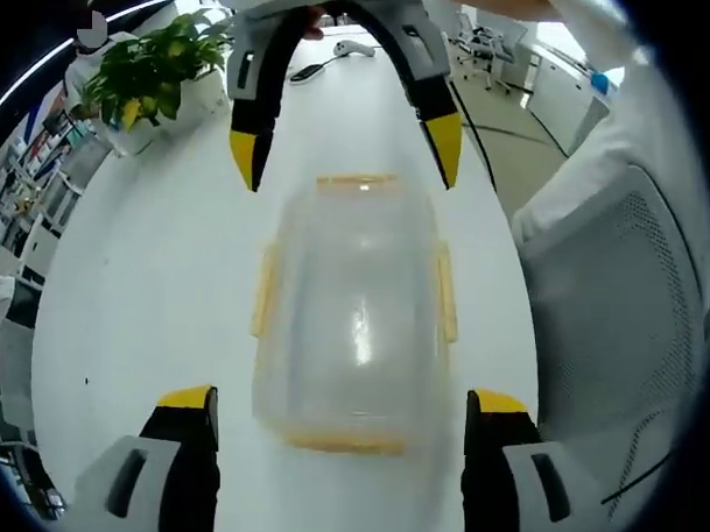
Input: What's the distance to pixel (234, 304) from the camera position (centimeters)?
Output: 21.5 cm.
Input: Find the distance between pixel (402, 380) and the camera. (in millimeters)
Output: Depth: 176 mm.
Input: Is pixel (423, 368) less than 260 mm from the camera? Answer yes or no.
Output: Yes.
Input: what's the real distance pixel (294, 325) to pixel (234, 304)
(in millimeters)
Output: roughly 66 mm
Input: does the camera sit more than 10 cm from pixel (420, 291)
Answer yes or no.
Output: Yes.
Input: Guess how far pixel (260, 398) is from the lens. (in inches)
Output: Pixel (260, 398) sits about 6.9 in away.
